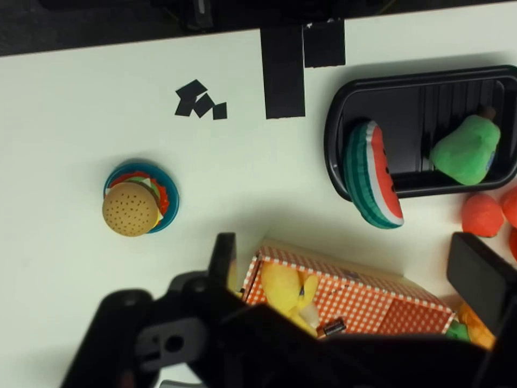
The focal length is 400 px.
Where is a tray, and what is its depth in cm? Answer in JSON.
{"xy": [391, 102], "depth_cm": 49.5}
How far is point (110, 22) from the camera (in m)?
1.199
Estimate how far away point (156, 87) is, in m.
0.484
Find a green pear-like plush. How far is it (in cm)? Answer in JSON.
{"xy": [467, 150], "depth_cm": 46.3}
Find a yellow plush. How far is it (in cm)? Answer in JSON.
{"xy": [281, 286], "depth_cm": 51.5}
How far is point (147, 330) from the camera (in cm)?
10.3
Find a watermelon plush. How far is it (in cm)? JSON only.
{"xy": [374, 175], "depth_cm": 45.2}
